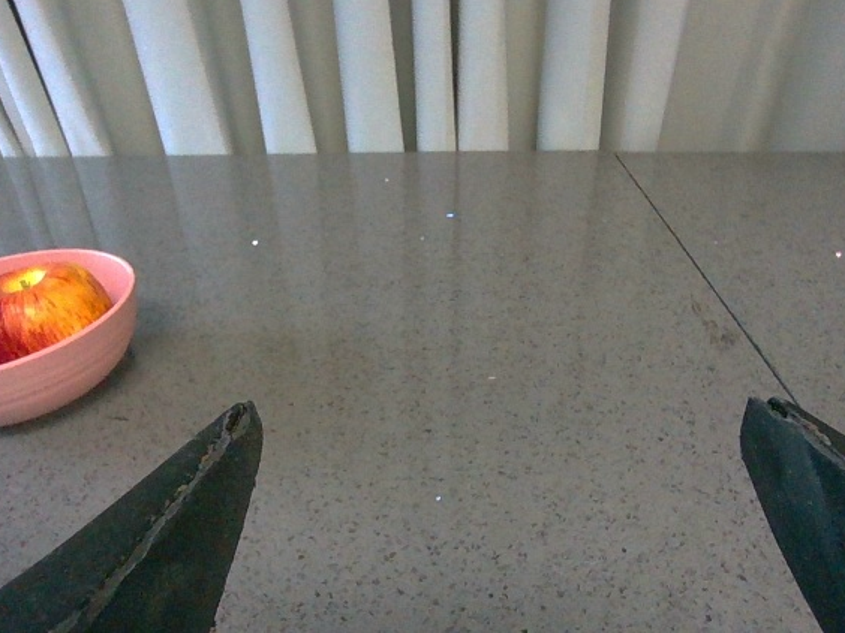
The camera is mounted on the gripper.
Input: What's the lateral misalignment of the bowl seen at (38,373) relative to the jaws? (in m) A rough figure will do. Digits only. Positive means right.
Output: -0.20
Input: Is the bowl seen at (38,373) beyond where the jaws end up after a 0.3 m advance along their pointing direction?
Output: nope
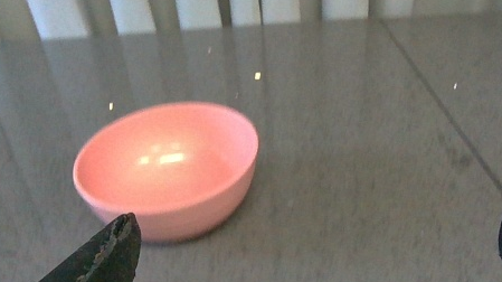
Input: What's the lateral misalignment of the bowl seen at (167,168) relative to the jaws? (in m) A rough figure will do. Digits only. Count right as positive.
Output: -0.10
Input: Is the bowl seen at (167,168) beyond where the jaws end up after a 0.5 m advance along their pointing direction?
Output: nope
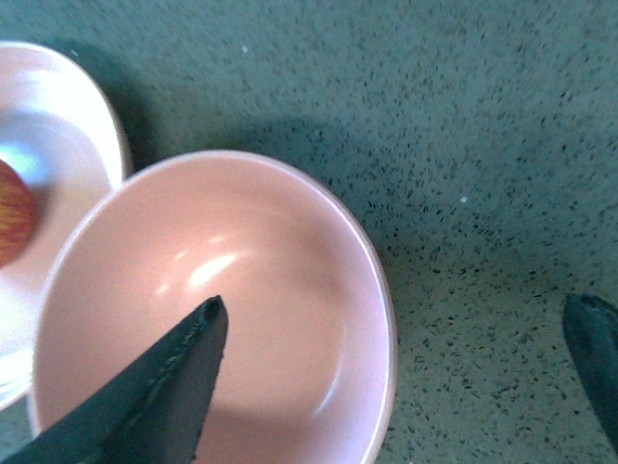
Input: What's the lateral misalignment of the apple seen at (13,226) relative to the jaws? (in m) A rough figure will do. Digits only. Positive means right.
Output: -0.17
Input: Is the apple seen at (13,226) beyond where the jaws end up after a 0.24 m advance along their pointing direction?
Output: nope
